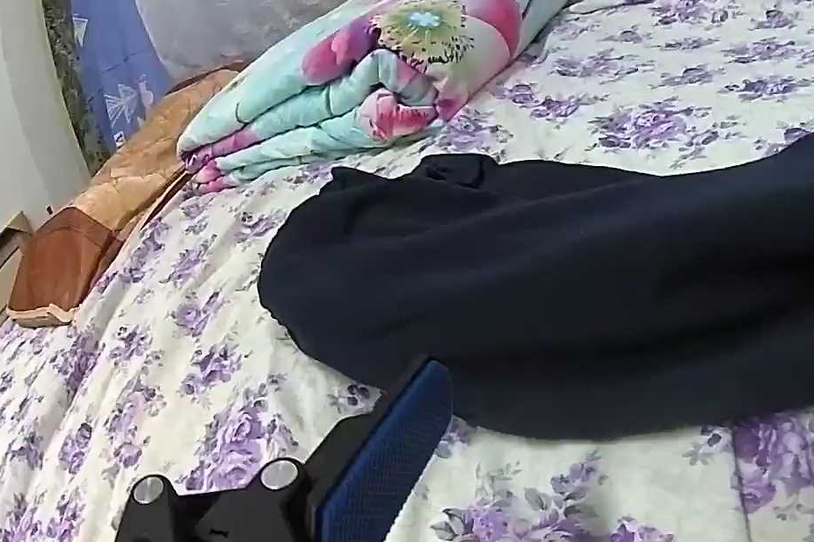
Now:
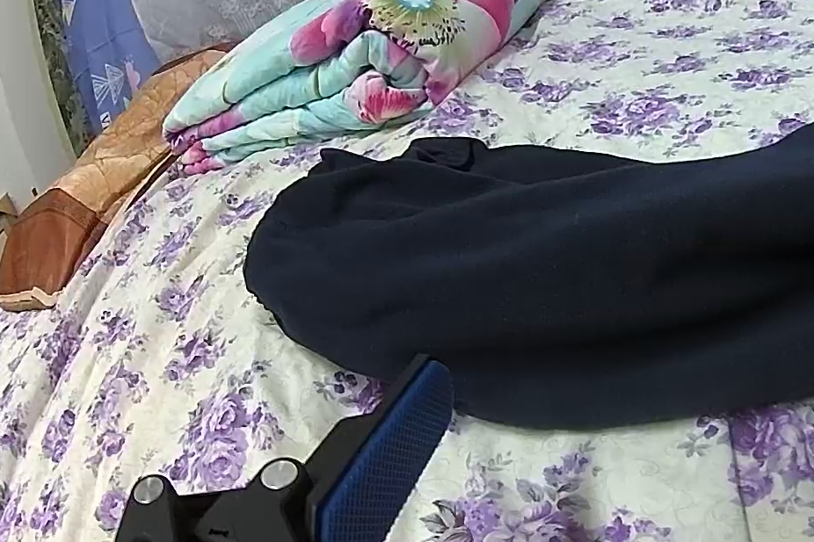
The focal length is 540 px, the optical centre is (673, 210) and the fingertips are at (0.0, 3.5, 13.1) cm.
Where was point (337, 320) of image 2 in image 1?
[349, 334]
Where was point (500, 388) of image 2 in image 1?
[509, 399]
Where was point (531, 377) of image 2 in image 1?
[544, 391]
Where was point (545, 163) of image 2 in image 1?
[553, 178]
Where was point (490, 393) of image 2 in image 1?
[499, 404]
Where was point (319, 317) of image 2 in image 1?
[332, 331]
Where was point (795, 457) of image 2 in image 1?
[798, 464]
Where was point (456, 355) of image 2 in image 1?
[465, 366]
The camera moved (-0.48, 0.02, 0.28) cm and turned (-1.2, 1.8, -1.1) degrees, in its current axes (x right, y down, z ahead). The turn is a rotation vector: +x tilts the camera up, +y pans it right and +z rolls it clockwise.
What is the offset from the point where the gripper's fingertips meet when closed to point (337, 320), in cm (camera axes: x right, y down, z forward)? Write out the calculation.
In image 1: (349, 334)
Lens distortion: too large to triangulate
Depth by eye ≈ 15.9 cm
Right of the camera ≈ -11.7 cm
Down from the camera ≈ 3.9 cm
From the fingertips = (right, down, depth) − fingertips = (-11.7, 3.9, 15.9) − (0.0, 3.5, 13.1) = (-11.7, 0.4, 2.8) cm
If I closed now, would that point be between the fingertips? no
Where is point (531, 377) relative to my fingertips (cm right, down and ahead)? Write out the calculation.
In image 1: (544, 391)
Lens distortion: small
Corrected for the turn = (544, 391) rotated by (1.2, -1.8, 1.1) degrees = (524, 377)
Shift in x = 524 − 531 = -7 px, too small to triangulate
Depth by eye ≈ 15.9 cm
Right of the camera ≈ -4.5 cm
Down from the camera ≈ 5.2 cm
From the fingertips = (right, down, depth) − fingertips = (-4.5, 5.2, 15.9) − (0.0, 3.5, 13.1) = (-4.5, 1.7, 2.8) cm
If I closed now, would that point be between the fingertips? no
